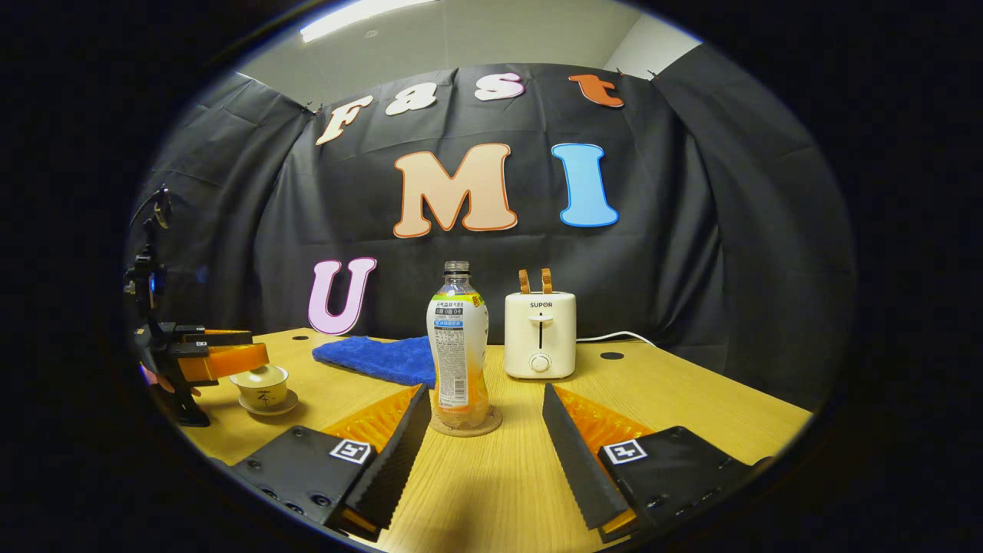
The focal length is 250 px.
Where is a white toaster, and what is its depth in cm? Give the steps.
Pixel: (541, 313)
Endpoints: (504, 334), (575, 334)
Apparent size = 575 - 504 = 71 px
Actual size: about 12.3 cm
Distance from the camera = focal length * actual size / apparent size = 250 * 12.3 / 71 = 43.3 cm
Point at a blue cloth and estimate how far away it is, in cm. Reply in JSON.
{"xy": [397, 362], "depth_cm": 43.6}
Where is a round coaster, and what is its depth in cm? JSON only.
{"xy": [493, 421], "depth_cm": 26.1}
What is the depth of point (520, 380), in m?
0.413
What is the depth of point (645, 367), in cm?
40.7
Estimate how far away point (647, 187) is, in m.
0.677
